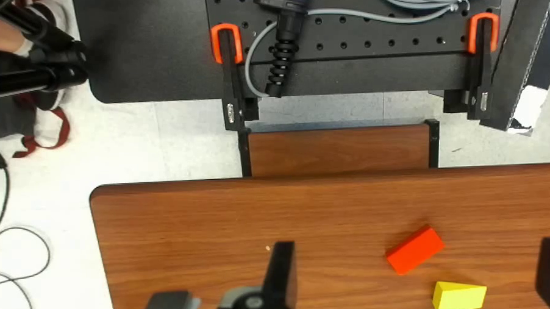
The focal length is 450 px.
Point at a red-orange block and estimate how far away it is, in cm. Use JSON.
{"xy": [407, 256], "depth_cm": 50.3}
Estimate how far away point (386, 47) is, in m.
0.48
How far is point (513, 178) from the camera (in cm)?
49.1
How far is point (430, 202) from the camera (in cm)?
49.7
